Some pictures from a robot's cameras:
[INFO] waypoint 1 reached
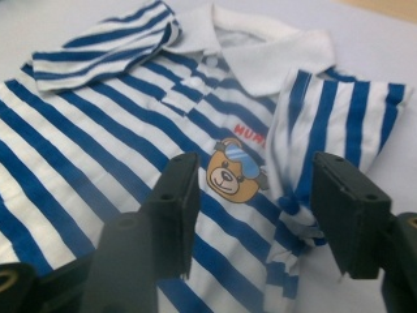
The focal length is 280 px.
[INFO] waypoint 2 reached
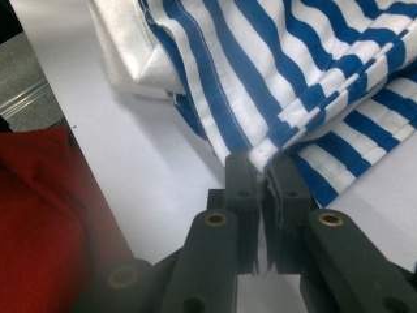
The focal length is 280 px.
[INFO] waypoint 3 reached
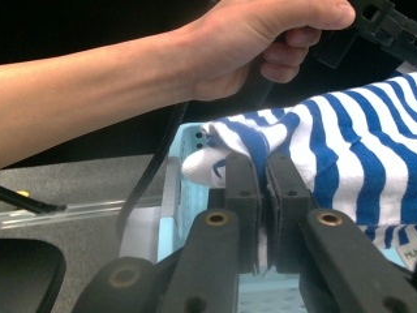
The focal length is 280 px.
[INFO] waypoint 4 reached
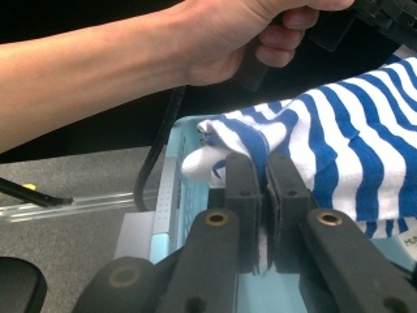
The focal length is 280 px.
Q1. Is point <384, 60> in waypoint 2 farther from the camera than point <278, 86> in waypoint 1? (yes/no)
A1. no

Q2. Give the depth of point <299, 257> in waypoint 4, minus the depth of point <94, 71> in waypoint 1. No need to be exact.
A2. -14 cm

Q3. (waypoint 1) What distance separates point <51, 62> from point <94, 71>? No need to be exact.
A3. 3 cm

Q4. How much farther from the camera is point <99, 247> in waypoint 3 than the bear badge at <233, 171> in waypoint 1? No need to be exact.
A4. 100 cm

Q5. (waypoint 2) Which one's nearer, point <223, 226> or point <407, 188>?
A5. point <223, 226>

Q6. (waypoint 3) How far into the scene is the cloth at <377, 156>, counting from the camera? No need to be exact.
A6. 11 cm

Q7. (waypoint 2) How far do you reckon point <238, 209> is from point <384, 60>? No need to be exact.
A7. 9 cm

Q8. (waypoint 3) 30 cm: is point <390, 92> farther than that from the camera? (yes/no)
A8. no

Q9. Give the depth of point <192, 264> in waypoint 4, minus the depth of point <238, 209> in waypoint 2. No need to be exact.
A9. -2 cm

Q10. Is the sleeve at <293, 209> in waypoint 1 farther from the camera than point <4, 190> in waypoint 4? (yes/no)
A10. no

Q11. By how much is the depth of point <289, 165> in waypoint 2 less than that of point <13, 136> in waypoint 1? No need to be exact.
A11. 10 cm

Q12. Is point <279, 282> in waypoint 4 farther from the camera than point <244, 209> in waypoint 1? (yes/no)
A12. yes

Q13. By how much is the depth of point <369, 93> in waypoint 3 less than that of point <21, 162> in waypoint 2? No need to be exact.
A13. 8 cm

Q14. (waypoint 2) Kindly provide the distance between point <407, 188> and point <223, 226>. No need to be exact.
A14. 9 cm

